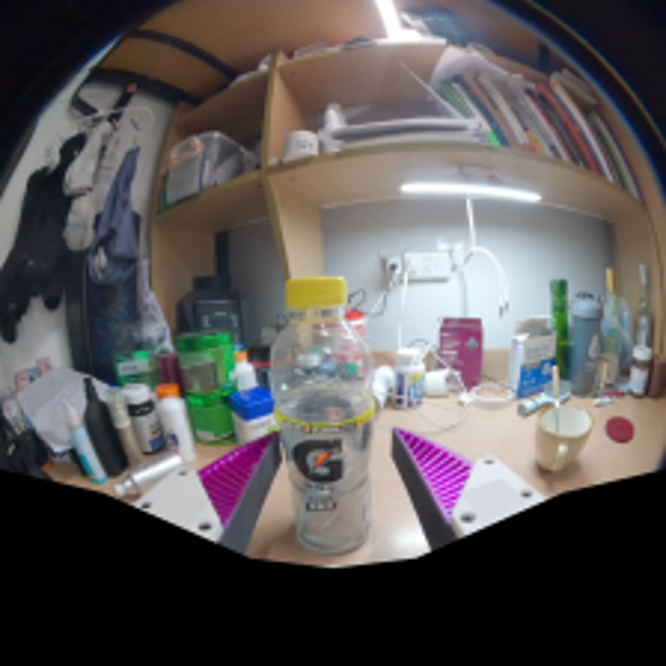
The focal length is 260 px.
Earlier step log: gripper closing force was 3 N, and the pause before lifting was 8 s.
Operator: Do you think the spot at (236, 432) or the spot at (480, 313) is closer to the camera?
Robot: the spot at (236, 432)
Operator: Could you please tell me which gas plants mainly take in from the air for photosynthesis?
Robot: Carbon dioxide
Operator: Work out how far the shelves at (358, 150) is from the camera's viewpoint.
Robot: around 0.356 metres
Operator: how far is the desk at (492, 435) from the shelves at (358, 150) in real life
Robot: around 0.516 metres
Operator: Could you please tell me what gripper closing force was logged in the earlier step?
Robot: 3 N
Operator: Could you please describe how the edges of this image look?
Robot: The edges are dark, with a curved, fisheye-style border around the scene.
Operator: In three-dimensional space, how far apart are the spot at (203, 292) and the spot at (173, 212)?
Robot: around 0.227 metres
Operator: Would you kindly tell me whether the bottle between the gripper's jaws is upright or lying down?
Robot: The bottle is standing upright.
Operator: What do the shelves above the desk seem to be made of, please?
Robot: They seem to be made of wood or a wood-like board.
